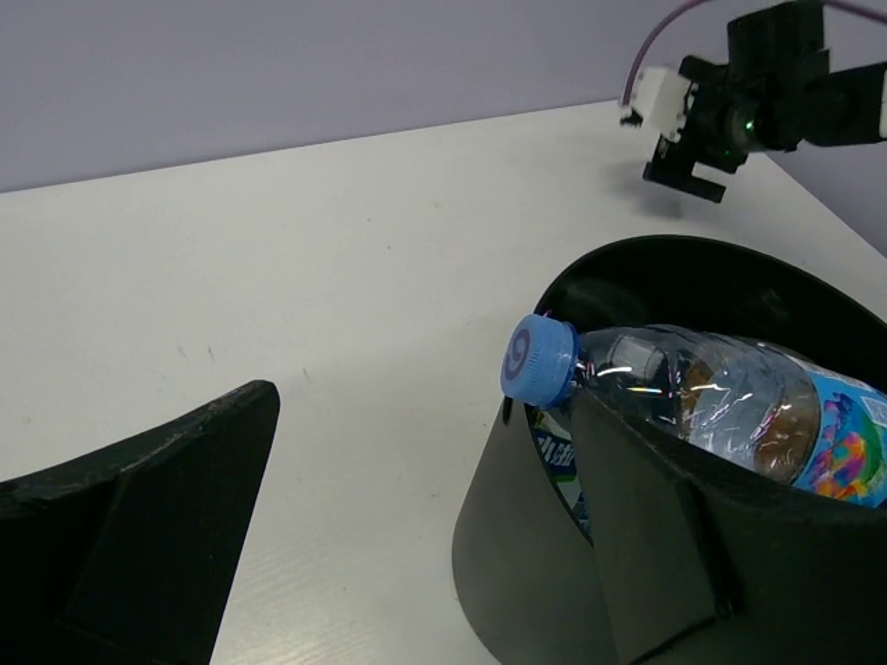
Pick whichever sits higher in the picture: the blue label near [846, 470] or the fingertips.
the fingertips
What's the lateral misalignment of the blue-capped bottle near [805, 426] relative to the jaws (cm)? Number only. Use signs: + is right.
12.9
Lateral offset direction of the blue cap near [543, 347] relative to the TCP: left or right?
right
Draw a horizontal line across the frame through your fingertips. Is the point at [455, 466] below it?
yes
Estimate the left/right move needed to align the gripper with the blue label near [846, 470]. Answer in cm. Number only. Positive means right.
14.3
